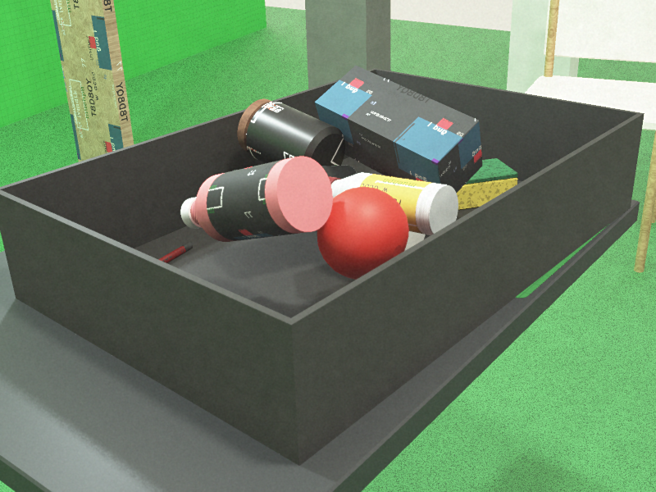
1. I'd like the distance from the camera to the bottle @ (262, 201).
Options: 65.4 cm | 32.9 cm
65.4 cm
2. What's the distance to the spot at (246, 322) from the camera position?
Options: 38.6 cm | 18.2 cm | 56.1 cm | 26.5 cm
56.1 cm
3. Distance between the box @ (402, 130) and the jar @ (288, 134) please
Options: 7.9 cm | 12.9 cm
12.9 cm
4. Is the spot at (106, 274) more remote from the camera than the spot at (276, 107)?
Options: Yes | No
No
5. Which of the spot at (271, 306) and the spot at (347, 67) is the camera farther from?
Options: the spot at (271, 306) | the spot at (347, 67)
the spot at (347, 67)
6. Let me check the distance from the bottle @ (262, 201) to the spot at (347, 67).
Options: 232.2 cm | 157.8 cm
232.2 cm
